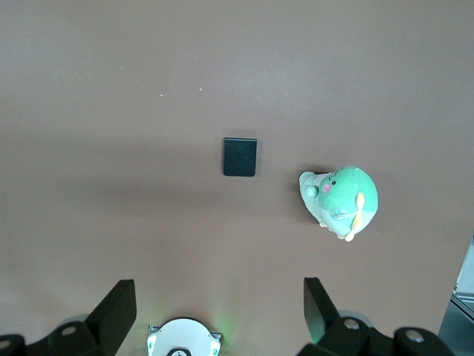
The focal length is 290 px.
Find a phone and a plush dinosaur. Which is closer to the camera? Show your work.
Phone: pixel (241, 158), depth ≈ 63.1 cm
Plush dinosaur: pixel (342, 199), depth ≈ 48.7 cm
Compare the depths: 48.7 < 63.1
Answer: plush dinosaur
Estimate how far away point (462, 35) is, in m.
0.588
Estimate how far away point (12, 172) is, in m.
0.636
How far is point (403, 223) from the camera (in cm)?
68.7
